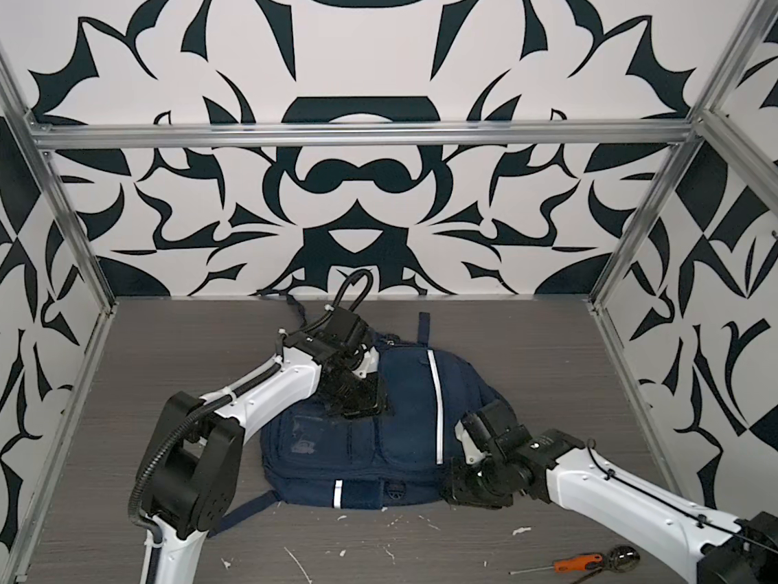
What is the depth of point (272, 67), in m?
0.880
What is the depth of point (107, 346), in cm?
119.1
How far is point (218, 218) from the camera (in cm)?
112.2
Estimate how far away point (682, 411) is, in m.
0.986
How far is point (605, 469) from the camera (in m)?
0.568
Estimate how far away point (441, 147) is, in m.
1.011
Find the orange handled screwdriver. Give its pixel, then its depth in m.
(570, 565), 0.844 m
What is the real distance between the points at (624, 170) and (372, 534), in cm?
86.1
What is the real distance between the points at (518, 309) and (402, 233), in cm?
35.1
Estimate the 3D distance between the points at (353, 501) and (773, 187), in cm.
79.6
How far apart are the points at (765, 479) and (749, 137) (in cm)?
54.6
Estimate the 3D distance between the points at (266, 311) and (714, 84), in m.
0.961
